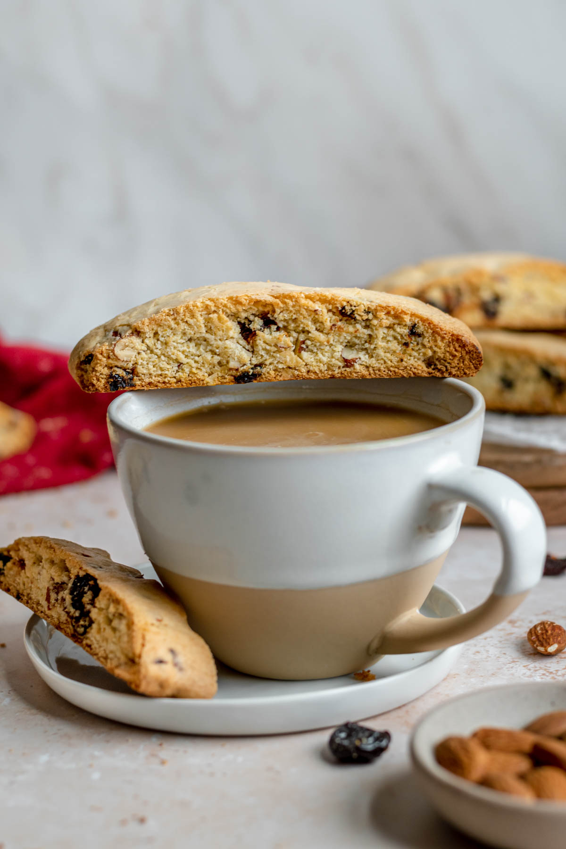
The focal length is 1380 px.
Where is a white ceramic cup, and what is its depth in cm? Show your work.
Location: (321, 527)
Endpoints: (131, 510), (542, 544)
Span in pixels = √((542 - 131)² + (544 - 510)²) = 412 px
Physical span ≈ 13.3 cm
Distance = focal length × physical span / span in pixels = 1380 × 13.3 / 412 = 44.5 cm
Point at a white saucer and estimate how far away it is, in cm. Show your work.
Location: (241, 689)
Endpoints: (54, 689), (445, 676)
Span in pixels = √((445 - 54)² + (689 - 676)²) = 391 px
Physical span ≈ 12.8 cm
Distance = focal length × physical span / span in pixels = 1380 × 12.8 / 391 = 45.2 cm
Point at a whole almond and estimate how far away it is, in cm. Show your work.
Location: (506, 739)
Endpoints: (472, 735), (536, 742)
Span in pixels = √((536 - 472)² + (742 - 735)²) = 64 px
Physical span ≈ 1.9 cm
Distance = focal length × physical span / span in pixels = 1380 × 1.9 / 64 = 41.0 cm
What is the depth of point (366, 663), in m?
0.474
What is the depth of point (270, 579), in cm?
44.1
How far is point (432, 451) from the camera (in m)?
0.436
